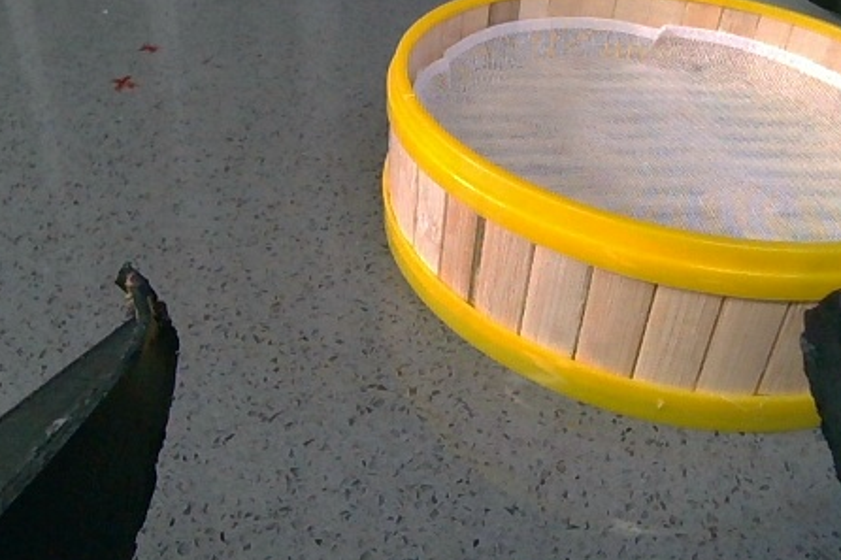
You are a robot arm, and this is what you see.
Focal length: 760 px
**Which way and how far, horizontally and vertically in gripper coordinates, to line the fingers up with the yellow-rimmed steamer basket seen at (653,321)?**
Right: 5.7 cm / down: 7.0 cm.

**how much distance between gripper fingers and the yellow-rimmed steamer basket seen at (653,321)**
Approximately 12.2 cm.

